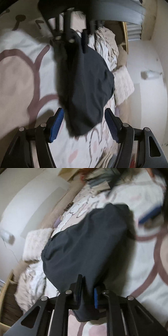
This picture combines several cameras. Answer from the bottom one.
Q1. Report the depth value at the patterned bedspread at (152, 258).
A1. 9.3 centimeters

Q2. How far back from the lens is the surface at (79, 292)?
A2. 8.2 centimeters

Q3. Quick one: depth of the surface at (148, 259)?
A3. 9.8 centimeters

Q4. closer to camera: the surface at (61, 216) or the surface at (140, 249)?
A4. the surface at (140, 249)

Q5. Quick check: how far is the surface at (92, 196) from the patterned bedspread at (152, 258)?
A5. 54.1 centimeters

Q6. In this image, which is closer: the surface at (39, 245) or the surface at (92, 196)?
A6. the surface at (92, 196)

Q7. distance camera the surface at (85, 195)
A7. 62.5 centimeters

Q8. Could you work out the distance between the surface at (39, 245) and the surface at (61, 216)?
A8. 40.1 centimeters

